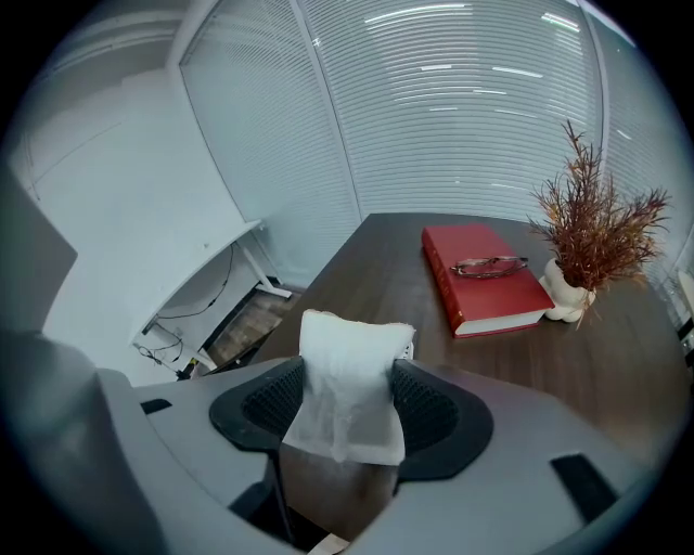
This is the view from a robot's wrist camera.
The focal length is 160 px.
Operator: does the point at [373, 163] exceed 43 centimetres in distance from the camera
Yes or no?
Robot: Yes.
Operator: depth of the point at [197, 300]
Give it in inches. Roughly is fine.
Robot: 45 inches.
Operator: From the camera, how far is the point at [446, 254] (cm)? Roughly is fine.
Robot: 29 centimetres.
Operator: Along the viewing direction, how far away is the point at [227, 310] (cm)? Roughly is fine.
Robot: 146 centimetres.
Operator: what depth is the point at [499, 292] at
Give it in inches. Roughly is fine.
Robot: 8 inches.
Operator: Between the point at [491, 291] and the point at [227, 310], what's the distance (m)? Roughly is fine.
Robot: 1.97 metres.
